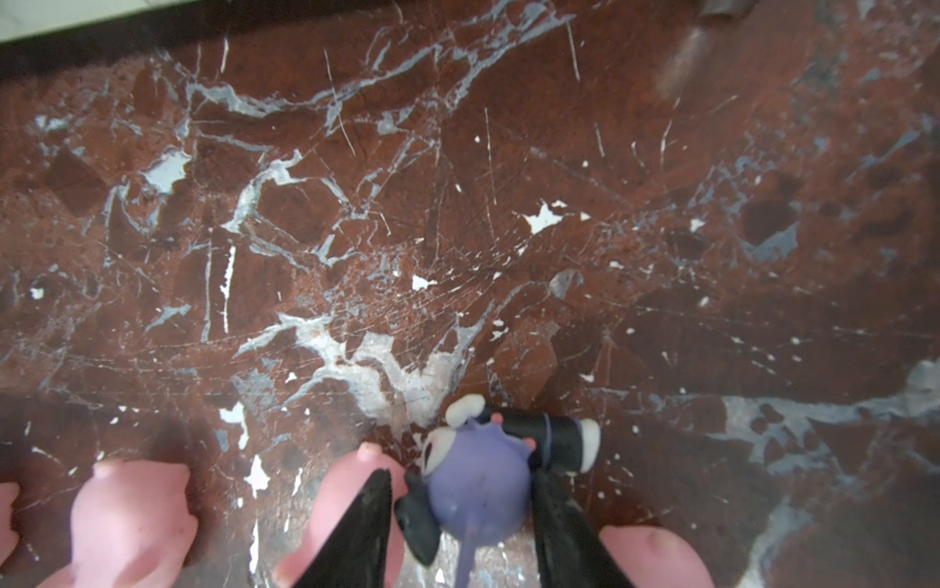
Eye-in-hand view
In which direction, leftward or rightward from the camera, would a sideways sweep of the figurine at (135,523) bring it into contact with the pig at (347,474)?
rightward

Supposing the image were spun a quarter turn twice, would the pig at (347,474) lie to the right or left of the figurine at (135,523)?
left

